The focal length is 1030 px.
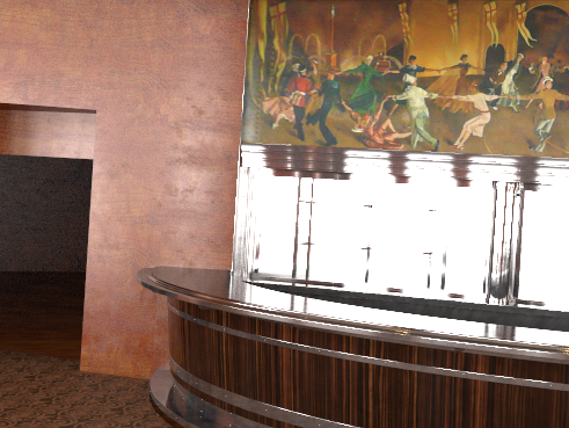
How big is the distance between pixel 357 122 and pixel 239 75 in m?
1.19

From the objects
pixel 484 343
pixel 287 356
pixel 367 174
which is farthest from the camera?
pixel 367 174

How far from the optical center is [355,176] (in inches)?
367

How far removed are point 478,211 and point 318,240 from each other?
4.89 ft

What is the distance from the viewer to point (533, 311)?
8.36 m

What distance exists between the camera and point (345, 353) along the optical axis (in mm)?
6306

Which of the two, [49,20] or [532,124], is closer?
[532,124]

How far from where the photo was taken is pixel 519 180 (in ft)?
28.3

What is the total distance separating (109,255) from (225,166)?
1377 mm

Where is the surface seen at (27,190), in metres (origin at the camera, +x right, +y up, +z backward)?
(-5.09, 0.46, -20.43)

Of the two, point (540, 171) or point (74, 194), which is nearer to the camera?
point (540, 171)

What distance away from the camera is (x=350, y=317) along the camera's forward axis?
626 centimetres

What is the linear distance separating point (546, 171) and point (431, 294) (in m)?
1.48

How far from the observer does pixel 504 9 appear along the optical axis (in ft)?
28.5

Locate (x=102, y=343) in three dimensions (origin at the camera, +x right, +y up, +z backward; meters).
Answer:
(-1.69, -1.21, -9.63)

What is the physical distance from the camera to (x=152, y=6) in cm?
948

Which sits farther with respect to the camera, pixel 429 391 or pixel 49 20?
pixel 49 20

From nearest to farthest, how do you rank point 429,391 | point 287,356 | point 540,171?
point 429,391 < point 287,356 < point 540,171

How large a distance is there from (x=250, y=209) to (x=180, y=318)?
195 cm

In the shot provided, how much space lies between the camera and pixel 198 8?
9407 millimetres

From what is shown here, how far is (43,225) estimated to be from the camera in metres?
20.7

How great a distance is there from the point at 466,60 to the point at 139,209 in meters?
3.25

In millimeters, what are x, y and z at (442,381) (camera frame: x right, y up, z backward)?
(916, -968, -5958)
